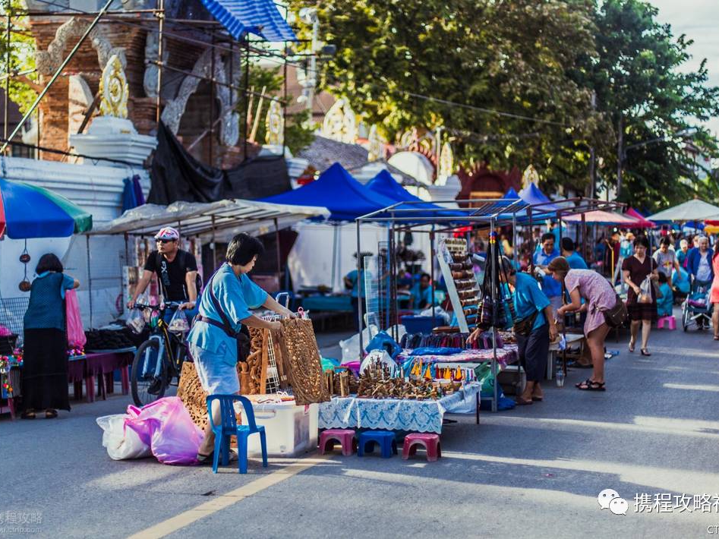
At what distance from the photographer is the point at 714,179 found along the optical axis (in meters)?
47.7

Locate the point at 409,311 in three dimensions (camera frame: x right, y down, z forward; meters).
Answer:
(0.91, 0.77, 19.57)

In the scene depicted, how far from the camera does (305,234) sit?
2997cm

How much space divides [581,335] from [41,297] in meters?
8.00

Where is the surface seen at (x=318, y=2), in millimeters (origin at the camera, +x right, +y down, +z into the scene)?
(-1227, -7989, 32265)

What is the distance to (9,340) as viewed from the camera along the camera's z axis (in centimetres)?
1180

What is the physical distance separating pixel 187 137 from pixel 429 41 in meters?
10.5

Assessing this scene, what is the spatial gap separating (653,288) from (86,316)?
9083mm

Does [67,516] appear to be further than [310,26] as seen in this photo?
No

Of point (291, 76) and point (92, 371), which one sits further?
point (291, 76)

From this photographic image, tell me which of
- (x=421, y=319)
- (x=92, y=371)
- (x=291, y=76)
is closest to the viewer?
(x=92, y=371)

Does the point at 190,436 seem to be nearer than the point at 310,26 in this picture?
Yes

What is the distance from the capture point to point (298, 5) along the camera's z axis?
3180 cm

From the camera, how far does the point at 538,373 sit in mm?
11675

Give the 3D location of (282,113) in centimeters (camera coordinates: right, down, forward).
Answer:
(-183, -373, 2576)

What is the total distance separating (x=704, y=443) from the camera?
9.55m

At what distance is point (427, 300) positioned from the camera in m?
24.6

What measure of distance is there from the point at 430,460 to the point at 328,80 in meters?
25.7

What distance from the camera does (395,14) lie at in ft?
105

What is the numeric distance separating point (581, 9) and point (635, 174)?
10.2 metres

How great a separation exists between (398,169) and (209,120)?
424 inches

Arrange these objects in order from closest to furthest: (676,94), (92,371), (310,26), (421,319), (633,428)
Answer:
(633,428)
(92,371)
(421,319)
(310,26)
(676,94)

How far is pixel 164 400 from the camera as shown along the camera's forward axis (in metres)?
8.94
